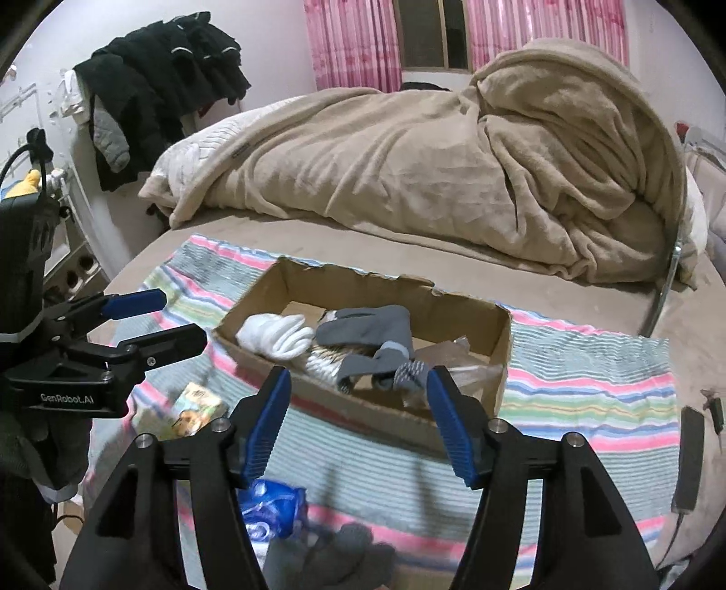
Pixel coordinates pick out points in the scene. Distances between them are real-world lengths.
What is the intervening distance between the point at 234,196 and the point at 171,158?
246 mm

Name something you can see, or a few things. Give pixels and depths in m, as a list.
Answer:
- blue crinkly packet (268, 508): 0.169 m

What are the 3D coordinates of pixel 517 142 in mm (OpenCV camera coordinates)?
(246, -242, 335)

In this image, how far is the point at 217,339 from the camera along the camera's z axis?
0.776 feet

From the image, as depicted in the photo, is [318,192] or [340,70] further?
[340,70]

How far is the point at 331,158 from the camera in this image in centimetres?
45.7

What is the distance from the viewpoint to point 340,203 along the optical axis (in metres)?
0.478

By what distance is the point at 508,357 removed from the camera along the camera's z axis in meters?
0.183

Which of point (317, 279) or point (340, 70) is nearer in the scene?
point (317, 279)

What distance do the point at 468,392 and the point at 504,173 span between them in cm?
35.0

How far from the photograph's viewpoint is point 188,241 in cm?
40.8

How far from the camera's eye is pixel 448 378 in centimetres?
10.3

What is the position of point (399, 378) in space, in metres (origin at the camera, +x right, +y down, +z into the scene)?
(0.028, 0.055, 0.185)

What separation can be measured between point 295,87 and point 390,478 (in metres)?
2.986

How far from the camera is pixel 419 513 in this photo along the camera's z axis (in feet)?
0.549

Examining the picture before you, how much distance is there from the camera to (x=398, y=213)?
17.58 inches

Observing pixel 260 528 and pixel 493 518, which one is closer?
pixel 493 518

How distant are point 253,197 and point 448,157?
1.288 ft
